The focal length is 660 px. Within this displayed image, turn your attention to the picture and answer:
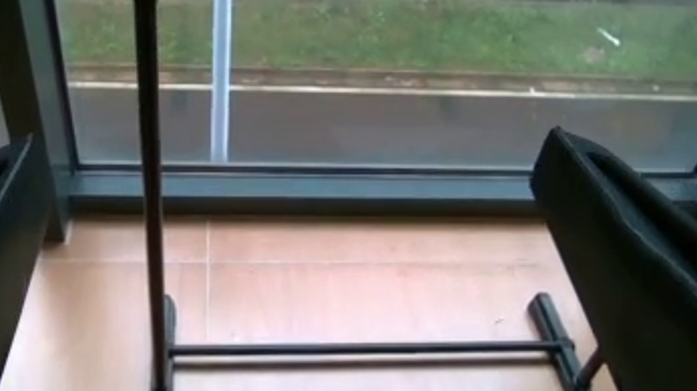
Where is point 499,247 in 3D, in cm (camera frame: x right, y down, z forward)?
(33.8, 11.8, 157.8)

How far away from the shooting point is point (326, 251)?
1.477m

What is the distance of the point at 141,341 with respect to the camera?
1222mm

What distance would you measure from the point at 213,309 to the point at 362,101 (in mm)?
527

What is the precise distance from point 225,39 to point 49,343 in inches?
26.43

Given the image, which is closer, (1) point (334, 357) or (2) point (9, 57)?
(2) point (9, 57)

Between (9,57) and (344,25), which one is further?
(344,25)

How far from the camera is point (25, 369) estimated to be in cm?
114.0

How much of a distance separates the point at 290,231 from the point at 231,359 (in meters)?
0.367

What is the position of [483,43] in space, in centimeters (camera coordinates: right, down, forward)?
(25.9, -30.2, 133.8)

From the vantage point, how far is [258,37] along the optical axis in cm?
122.6

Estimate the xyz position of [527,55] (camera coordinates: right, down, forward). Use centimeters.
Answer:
(35.3, -28.5, 137.9)

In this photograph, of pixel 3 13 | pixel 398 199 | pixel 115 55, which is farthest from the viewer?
pixel 398 199

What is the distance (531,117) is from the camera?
1497 millimetres

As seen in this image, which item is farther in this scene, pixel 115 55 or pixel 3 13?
pixel 115 55

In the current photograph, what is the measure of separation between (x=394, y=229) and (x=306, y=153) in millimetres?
281

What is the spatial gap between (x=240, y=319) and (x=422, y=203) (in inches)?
19.61

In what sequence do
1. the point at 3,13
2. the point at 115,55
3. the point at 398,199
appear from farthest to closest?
the point at 398,199 > the point at 115,55 > the point at 3,13

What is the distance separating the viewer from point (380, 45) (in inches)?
50.78

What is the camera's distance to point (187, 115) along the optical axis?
131.9 cm

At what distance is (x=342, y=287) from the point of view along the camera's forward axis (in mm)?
1421

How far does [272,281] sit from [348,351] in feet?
0.789

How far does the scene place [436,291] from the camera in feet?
4.800
